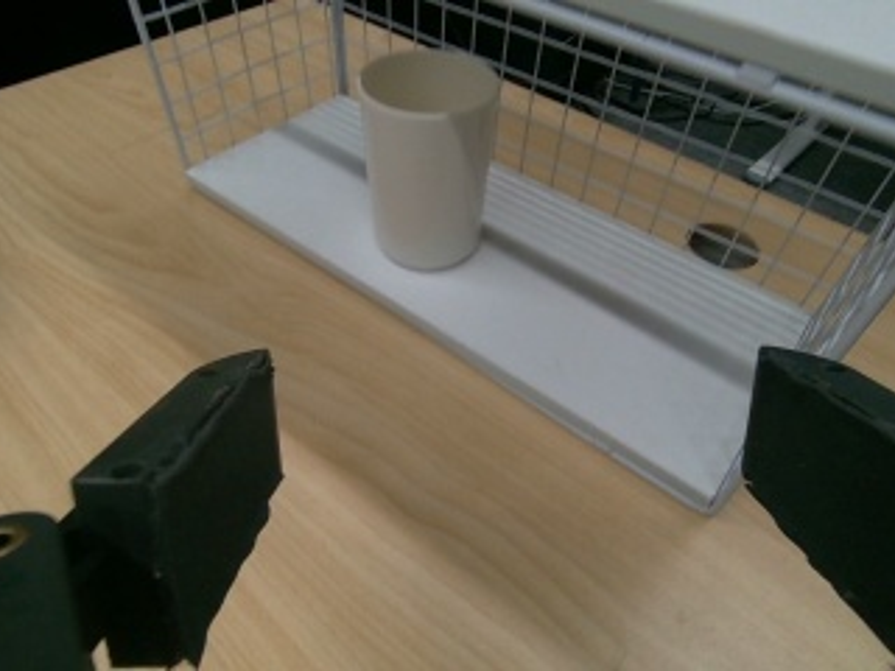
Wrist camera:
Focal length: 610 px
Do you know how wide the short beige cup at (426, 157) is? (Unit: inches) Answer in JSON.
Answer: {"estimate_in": 2.6}
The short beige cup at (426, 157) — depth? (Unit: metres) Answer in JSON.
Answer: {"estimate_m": 0.298}
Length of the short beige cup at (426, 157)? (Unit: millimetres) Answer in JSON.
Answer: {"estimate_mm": 119}
